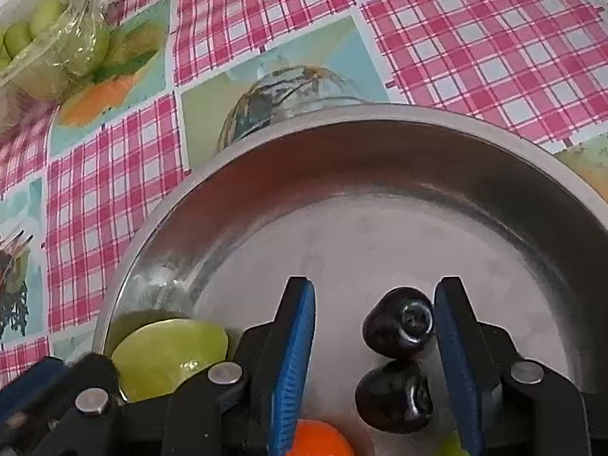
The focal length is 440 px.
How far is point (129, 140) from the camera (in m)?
0.245
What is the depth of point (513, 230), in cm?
16.8
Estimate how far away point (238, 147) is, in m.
0.183
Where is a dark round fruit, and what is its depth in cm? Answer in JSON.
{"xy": [398, 327], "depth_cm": 14.7}
